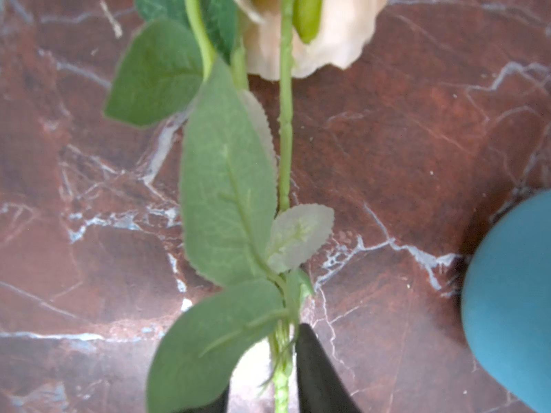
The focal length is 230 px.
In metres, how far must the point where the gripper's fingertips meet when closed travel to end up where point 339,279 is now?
0.044

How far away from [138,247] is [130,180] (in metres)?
0.028

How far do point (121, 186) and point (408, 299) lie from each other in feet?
0.479

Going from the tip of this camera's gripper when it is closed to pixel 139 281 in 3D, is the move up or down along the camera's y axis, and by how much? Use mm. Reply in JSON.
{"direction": "up", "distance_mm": 18}

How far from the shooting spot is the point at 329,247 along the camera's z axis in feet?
0.367

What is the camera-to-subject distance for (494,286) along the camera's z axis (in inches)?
4.12

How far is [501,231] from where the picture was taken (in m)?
0.109

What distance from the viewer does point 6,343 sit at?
3.79 inches

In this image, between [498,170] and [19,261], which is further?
[498,170]

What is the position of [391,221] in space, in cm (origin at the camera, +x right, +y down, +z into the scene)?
(5.6, 0.7, 11.5)

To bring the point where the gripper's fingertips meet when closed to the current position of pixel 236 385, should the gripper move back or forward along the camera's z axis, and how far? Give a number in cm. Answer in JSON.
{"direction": "forward", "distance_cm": 2.1}

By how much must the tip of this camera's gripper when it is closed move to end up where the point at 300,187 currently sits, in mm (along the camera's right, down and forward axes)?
(16, -58, 10)

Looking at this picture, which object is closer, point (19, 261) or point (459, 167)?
point (19, 261)

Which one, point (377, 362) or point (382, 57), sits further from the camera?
point (377, 362)

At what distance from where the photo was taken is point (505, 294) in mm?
101

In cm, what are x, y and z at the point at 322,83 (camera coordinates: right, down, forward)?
(2.0, -4.9, 9.9)

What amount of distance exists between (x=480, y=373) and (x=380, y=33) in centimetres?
17.7

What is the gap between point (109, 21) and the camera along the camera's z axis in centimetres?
8.4

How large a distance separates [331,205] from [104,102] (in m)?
0.103

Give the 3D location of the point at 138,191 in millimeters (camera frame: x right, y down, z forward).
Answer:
(-58, -6, 95)

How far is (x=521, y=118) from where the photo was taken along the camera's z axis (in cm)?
11.6

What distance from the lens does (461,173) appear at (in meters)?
0.116

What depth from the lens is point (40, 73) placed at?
83 millimetres

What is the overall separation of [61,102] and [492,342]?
20.3cm

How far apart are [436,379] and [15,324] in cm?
21.2
